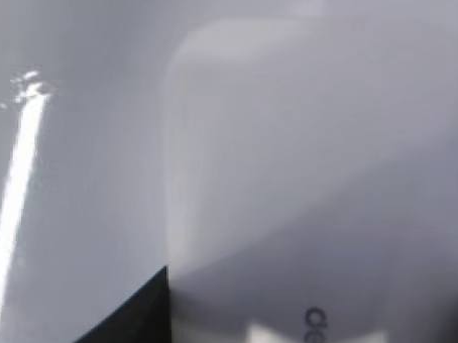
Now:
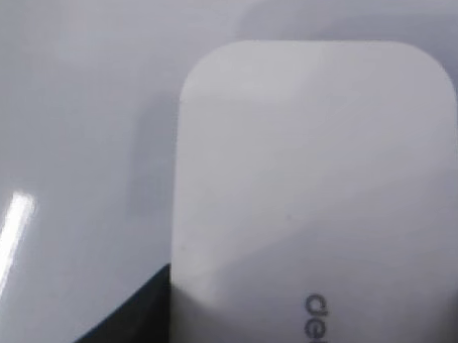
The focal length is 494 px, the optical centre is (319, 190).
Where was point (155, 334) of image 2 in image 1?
on the gripper
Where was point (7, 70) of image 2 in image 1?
out of view
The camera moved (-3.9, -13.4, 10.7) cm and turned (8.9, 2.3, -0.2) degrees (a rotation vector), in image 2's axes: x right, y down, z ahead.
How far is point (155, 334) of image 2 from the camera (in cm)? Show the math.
Same point in image 1: it moves with the camera, so can't triangulate
Depth by eye ~ 9.5 cm
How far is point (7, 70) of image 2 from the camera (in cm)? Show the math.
Same point in image 1: out of view, so can't triangulate
Depth by eye ~ 14.4 cm
